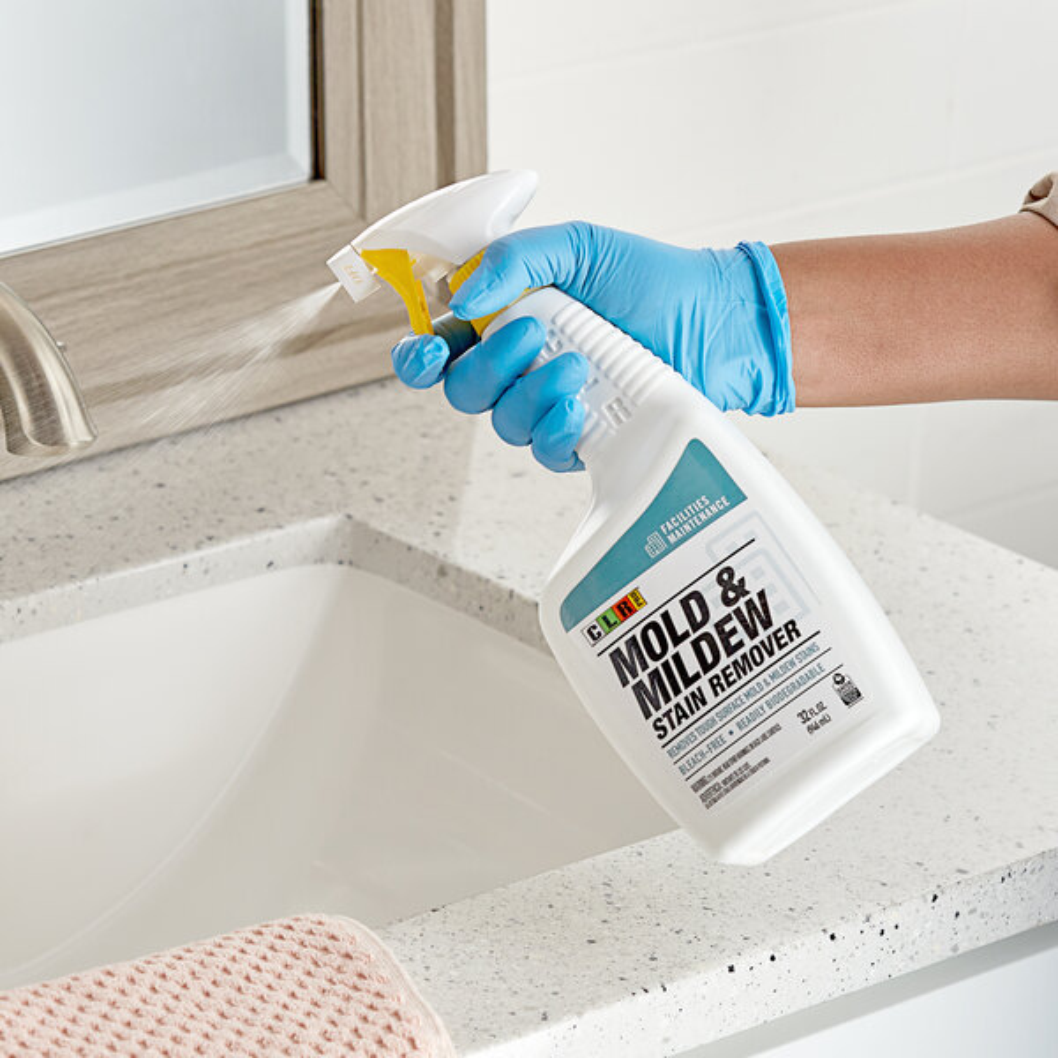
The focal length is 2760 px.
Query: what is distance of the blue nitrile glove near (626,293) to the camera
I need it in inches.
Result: around 44.4 in
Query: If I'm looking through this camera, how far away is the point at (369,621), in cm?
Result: around 127.9 cm
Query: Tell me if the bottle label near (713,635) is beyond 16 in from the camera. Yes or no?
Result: yes
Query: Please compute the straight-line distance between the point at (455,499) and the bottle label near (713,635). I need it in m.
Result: around 0.336 m
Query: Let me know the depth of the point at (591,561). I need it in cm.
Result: around 101.0 cm
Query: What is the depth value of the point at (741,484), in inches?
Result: around 38.8 in
